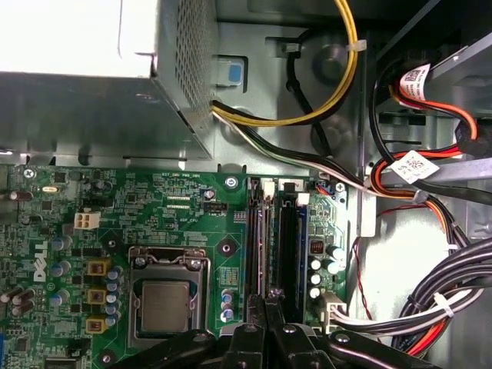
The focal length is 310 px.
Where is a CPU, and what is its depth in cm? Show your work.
Position in the image: (165, 307)
Edge pixels: (165, 280), (165, 334)
Size in the image = 334 − 280 = 54 px
Real size ≈ 3.4 cm
Depth = focal length × real size / size in the image = 310 × 3.4 / 54 = 19.5 cm
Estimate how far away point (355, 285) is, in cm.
21.4
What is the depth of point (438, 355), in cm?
22.3
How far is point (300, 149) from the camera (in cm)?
21.5
